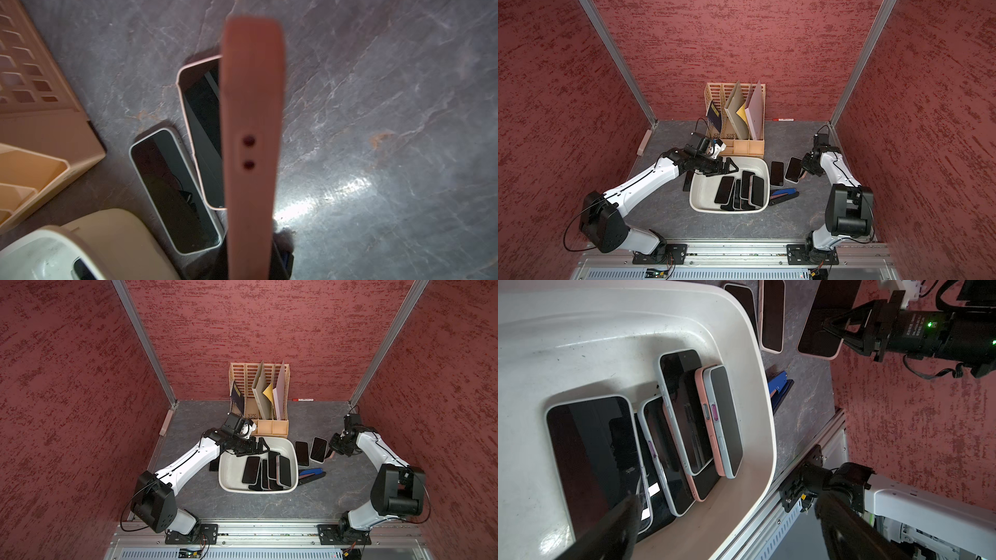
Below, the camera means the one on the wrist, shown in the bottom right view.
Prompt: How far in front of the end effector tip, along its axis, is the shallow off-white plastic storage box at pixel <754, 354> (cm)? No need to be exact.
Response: The shallow off-white plastic storage box at pixel <754, 354> is 20 cm ahead.

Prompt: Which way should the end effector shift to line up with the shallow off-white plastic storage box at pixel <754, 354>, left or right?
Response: Right, that's it.

